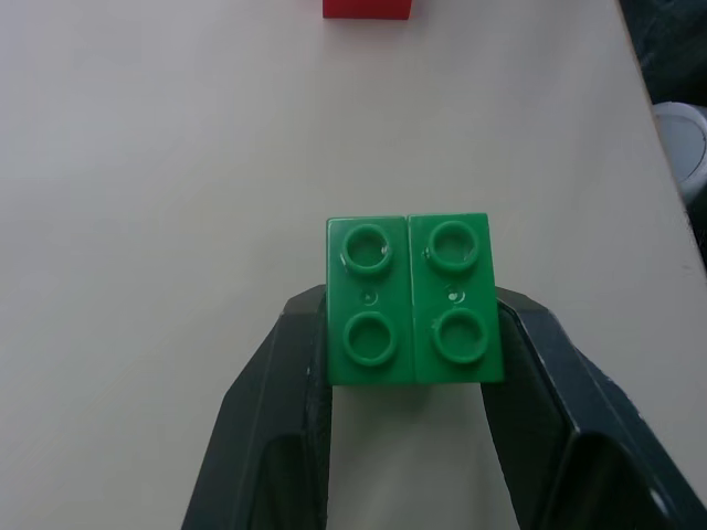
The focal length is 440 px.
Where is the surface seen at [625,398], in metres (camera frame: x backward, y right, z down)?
(-0.063, 0.040, 0.019)

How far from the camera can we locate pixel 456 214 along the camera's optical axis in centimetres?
8.4

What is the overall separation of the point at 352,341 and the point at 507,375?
2.9cm

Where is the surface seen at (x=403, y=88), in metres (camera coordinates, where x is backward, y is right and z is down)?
(-0.141, 0.016, -0.058)

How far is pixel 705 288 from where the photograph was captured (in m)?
0.116

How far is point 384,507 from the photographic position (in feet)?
0.296

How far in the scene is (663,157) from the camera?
135mm

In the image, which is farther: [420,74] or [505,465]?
[420,74]

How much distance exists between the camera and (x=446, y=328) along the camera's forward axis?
79mm

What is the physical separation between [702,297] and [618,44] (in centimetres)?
9.4

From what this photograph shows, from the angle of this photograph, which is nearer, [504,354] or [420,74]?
[504,354]

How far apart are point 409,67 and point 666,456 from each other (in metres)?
0.128

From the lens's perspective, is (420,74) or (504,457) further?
(420,74)

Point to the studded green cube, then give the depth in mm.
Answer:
(408, 298), 81 mm

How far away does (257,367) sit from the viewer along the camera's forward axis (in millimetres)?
70

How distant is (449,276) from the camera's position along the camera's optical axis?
0.269 ft

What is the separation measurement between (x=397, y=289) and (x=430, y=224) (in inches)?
0.56

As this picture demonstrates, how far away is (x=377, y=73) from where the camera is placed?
0.473ft
